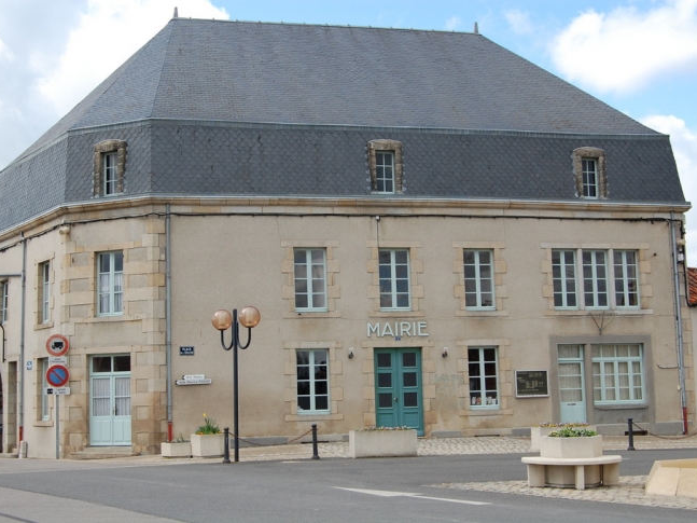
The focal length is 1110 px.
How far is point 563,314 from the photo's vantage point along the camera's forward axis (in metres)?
27.3

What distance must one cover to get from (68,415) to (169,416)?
252 cm

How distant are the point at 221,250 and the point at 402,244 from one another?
14.2 ft

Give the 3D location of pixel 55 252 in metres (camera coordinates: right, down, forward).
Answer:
(-6.98, -0.21, 26.43)

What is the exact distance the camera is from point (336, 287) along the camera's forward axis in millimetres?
26061

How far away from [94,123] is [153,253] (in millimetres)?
3828

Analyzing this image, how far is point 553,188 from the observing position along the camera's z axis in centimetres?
2762

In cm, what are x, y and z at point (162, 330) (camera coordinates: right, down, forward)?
(-417, 154, 2487)

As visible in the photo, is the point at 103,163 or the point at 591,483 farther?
the point at 103,163

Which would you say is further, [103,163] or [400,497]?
[103,163]

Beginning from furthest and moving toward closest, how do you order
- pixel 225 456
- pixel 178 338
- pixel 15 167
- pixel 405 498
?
pixel 15 167
pixel 178 338
pixel 225 456
pixel 405 498

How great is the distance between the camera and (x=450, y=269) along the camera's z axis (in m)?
26.9

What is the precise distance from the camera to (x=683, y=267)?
2837 centimetres

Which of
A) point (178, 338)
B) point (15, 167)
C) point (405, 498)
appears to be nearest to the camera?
point (405, 498)

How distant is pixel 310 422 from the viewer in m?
25.4

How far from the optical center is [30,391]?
89.0 feet

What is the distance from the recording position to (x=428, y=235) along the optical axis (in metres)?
26.8

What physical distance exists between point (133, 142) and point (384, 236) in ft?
20.5

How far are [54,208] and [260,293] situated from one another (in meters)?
5.24

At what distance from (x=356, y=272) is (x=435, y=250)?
2.06m

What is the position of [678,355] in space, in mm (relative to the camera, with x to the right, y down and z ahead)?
(8237, 2342, 27882)

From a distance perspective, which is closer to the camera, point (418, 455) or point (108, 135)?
point (418, 455)

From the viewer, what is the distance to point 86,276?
25643 millimetres
